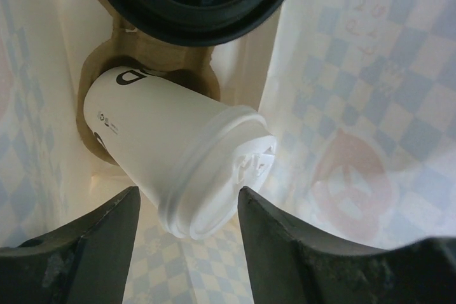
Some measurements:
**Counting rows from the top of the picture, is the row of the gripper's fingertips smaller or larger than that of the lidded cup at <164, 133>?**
larger

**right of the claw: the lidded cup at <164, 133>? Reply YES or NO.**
NO

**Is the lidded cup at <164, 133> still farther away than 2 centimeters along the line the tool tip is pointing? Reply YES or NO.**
YES

